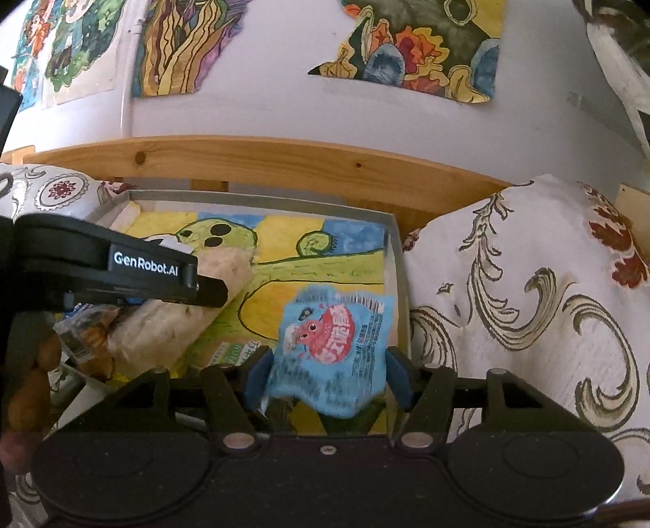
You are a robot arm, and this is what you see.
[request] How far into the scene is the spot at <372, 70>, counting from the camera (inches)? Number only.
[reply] 12.4
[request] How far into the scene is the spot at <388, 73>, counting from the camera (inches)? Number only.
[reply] 12.4
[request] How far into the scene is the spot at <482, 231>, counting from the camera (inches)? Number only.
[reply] 8.5
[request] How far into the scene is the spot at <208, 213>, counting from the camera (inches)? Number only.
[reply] 13.5
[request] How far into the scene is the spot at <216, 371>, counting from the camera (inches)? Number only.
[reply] 3.5
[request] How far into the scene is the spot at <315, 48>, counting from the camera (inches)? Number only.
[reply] 12.1
